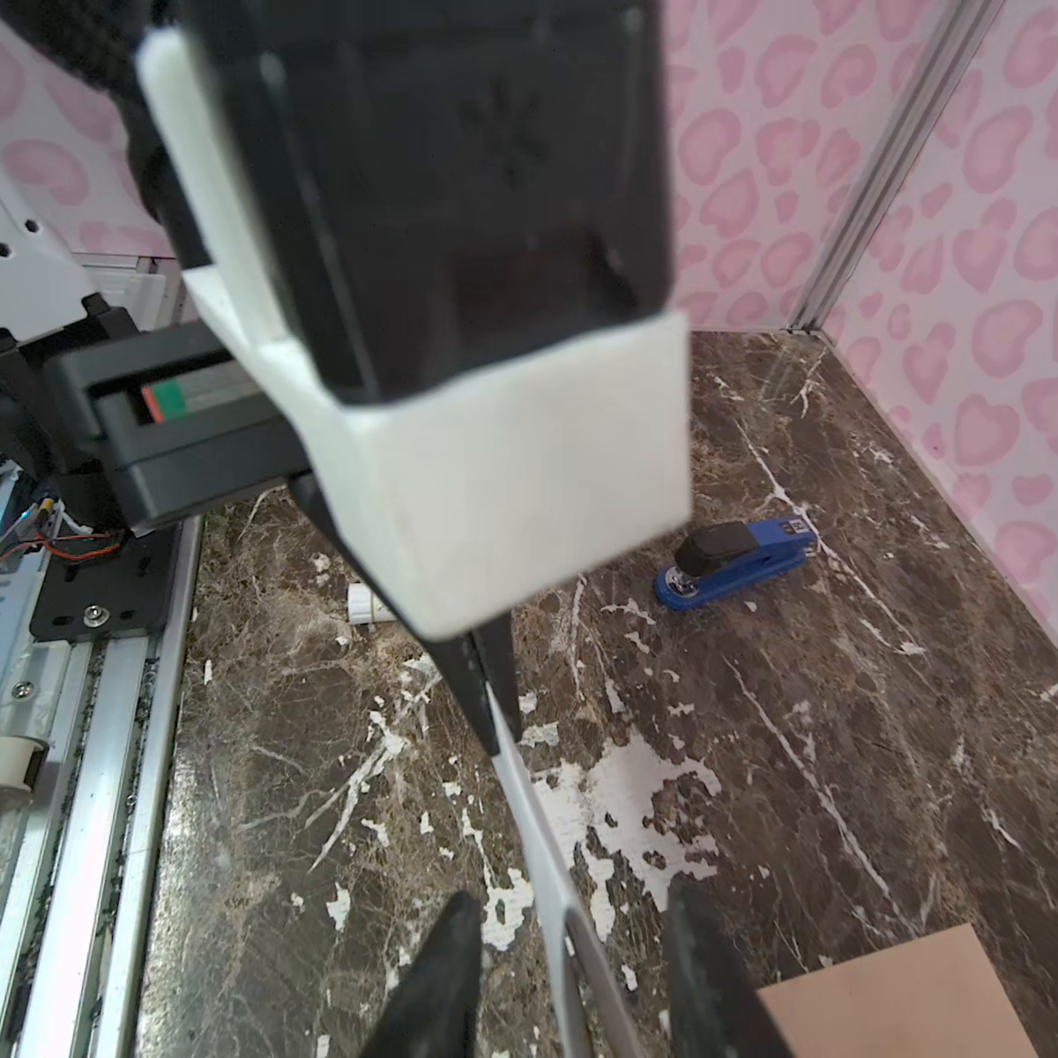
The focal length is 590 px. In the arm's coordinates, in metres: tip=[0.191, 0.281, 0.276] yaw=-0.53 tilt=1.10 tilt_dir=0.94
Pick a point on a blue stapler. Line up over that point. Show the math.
Blue stapler: at (727, 556)
Where the gripper would land: (468, 953)
Gap right in the picture ≈ 0.171 m
Gap up in the picture ≈ 0.231 m
Picture right, in the arm's axes = (cos(yaw), sin(yaw)) = (cos(-0.53), sin(-0.53)) = (0.863, -0.506)
Picture up, in the arm's axes = (-sin(yaw), cos(yaw)) = (0.506, 0.863)
Move = gap right × picture right + gap up × picture up = 0.171 × (0.863, -0.506) + 0.231 × (0.506, 0.863) = (0.264, 0.113) m
Goal = tip + move = (0.191, 0.281) + (0.264, 0.113) = (0.455, 0.394) m
Length of the move = √(0.264² + 0.113²) = 0.287 m
Already lined up (within 0.02 m)? 0.287 ≥ 0.02, so no
